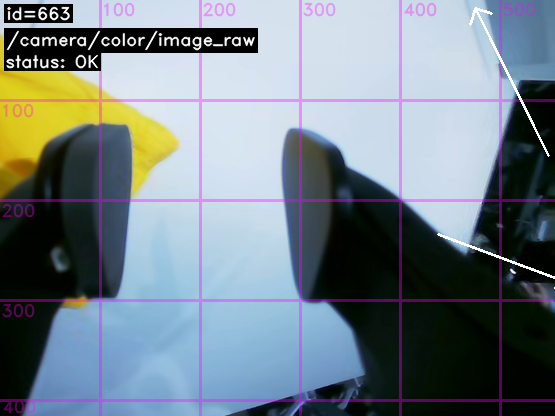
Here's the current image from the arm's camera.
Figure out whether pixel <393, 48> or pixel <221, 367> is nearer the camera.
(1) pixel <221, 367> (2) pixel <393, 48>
1
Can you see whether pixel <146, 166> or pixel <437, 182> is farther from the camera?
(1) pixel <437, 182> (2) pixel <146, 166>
1
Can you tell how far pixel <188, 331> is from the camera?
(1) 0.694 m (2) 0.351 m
2
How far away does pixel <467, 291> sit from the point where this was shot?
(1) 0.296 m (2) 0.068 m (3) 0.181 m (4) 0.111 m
2
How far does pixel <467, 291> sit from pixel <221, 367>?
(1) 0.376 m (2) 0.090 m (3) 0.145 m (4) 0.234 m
1
